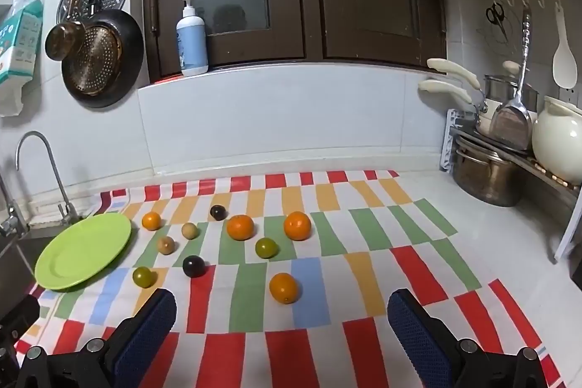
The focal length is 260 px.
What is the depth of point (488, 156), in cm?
39.1
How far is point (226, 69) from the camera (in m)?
0.485
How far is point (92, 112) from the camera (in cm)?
44.5
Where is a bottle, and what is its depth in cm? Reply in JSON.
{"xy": [191, 34], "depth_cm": 40.3}
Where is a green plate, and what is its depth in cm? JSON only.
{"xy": [86, 247], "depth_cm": 37.3}
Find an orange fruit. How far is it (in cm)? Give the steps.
Location: (297, 223)
Edges: (297, 211), (297, 240)
Apparent span = 240 - 211 = 29 px
Actual span ≈ 4.1 cm
Depth = focal length · actual span / apparent span = 260 · 4.1 / 29 = 36.8 cm
